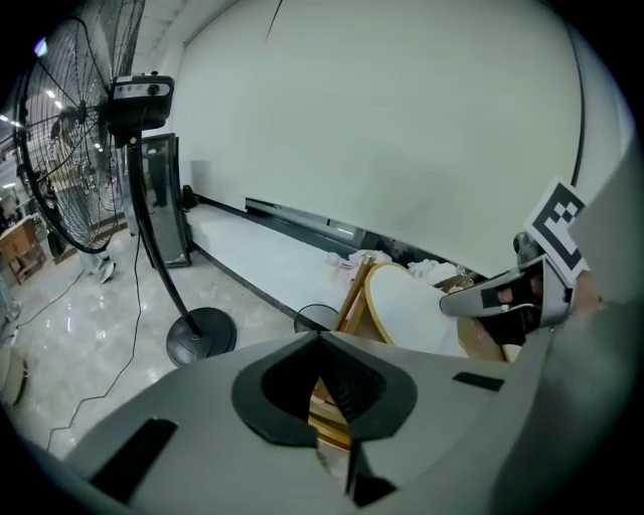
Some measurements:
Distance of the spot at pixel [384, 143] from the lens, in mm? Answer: 480 millimetres
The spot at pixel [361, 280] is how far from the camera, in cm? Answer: 31.6 centimetres
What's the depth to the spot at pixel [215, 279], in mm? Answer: 1047 millimetres
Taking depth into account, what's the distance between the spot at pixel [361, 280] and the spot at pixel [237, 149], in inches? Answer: 40.9 inches
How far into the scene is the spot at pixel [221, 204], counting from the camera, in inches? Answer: 48.0 inches
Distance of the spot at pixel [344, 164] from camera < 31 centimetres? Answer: No
